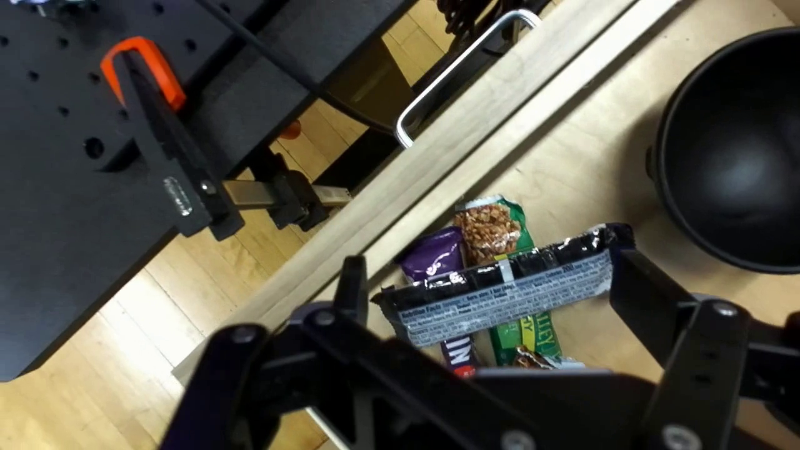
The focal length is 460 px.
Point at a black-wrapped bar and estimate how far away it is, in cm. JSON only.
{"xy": [509, 297], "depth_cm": 27.2}
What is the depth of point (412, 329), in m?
0.273
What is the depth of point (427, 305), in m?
0.270
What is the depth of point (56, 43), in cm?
24.2
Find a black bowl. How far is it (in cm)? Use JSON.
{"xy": [731, 156], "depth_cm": 27.3}
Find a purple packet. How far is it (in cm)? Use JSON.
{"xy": [436, 252], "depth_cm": 28.7}
